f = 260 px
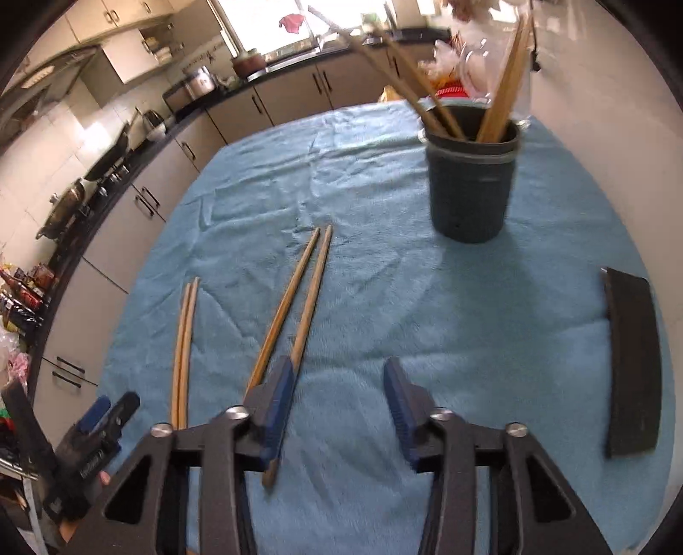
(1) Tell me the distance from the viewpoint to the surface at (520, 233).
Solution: 19.6 cm
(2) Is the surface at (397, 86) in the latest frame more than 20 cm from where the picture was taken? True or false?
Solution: false
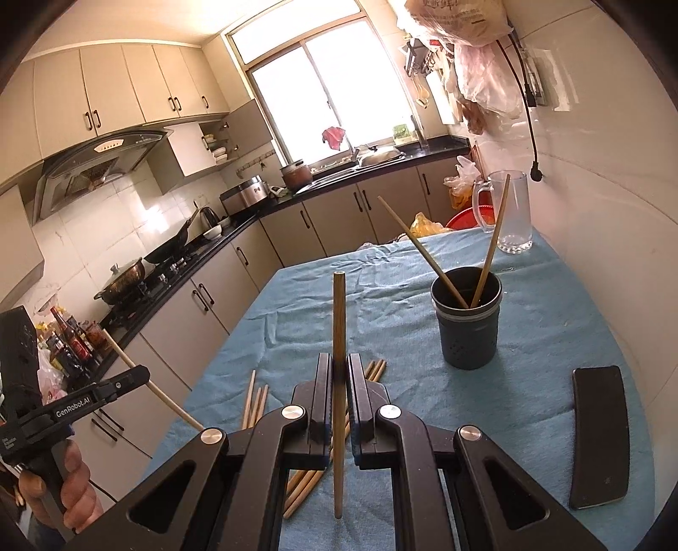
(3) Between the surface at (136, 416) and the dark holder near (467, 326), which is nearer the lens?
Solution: the dark holder near (467, 326)
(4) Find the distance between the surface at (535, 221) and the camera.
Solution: 61.7 cm
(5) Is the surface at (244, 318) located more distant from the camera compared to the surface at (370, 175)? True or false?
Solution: false
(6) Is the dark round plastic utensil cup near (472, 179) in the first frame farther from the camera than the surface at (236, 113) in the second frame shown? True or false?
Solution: false
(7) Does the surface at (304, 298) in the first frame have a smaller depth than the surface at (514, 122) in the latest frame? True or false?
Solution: true
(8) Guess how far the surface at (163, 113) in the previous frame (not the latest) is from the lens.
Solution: 124.2 cm
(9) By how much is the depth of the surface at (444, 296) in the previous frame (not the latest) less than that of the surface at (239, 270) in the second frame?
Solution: 128.6 cm
